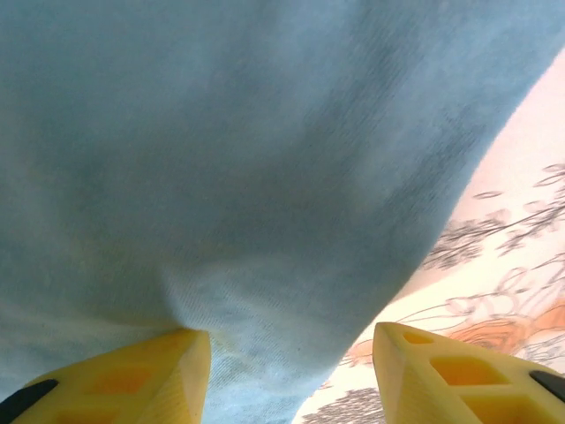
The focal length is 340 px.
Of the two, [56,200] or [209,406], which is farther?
[209,406]

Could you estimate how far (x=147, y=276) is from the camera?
0.074 metres

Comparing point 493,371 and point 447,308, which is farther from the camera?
point 447,308

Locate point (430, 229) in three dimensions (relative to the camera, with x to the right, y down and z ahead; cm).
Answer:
(3.3, 0.4, 7.9)

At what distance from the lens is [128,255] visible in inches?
2.78

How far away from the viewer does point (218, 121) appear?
0.188 feet

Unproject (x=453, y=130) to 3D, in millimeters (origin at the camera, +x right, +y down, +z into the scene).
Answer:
(32, -15, 64)

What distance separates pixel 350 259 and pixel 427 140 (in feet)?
0.103

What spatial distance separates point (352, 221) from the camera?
7.4 cm

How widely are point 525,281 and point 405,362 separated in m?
0.056

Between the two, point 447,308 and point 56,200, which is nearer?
point 56,200

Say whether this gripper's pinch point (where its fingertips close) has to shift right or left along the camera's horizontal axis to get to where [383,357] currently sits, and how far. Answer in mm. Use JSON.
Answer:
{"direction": "right", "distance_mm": 23}

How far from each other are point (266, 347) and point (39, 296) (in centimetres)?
5.7

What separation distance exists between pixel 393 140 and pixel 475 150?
0.059ft

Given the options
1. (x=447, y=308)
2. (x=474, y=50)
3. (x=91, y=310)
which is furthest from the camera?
(x=447, y=308)

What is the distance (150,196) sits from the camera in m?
0.064

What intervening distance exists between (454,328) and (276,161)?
88 millimetres

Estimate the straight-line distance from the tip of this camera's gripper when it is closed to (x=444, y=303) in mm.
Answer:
46

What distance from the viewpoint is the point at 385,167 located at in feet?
0.220

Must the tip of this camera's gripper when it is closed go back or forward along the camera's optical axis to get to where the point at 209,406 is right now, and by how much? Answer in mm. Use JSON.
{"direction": "forward", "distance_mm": 24}

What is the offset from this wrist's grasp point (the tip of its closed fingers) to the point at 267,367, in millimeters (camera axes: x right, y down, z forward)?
(-7, 12, 9)

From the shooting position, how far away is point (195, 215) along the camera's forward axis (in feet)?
0.222

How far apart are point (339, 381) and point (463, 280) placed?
0.059m

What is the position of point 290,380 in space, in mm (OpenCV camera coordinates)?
(2, 55, 112)

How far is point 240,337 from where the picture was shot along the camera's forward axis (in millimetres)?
93

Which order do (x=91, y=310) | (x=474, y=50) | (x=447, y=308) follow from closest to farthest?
1. (x=474, y=50)
2. (x=91, y=310)
3. (x=447, y=308)

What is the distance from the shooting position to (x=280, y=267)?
7.8 centimetres
